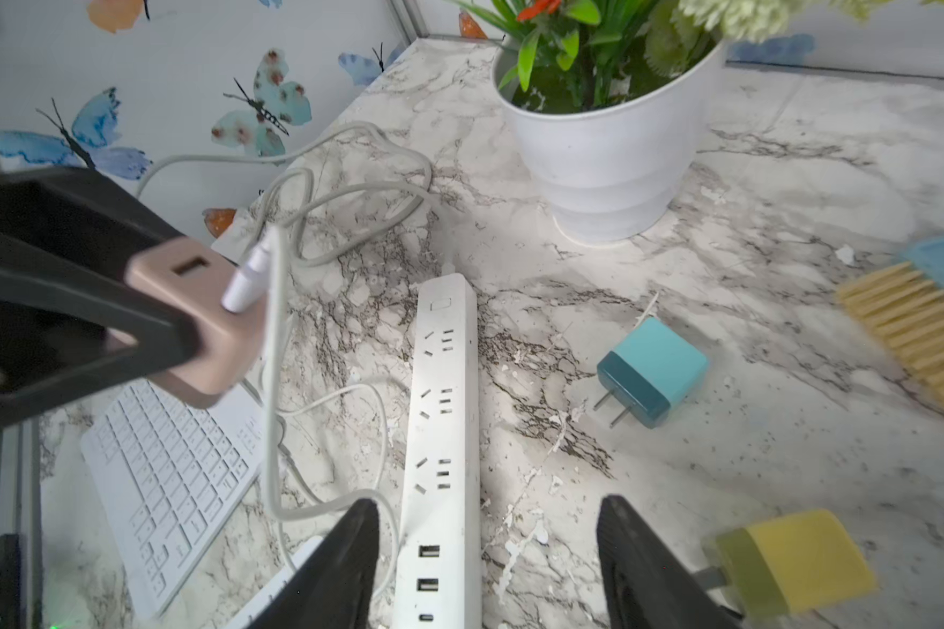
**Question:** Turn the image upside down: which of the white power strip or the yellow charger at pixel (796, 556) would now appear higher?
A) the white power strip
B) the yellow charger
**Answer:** B) the yellow charger

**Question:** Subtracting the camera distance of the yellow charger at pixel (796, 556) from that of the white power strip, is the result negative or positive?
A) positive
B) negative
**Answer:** A) positive

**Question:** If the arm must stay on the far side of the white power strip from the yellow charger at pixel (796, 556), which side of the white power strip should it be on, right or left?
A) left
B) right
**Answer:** A) left

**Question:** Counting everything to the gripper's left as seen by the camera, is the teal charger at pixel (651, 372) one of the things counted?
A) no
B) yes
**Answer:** A) no

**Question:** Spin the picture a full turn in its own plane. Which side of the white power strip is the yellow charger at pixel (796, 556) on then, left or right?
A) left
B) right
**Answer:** B) right

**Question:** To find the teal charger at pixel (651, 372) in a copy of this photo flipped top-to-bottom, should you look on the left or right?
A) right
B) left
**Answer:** A) right

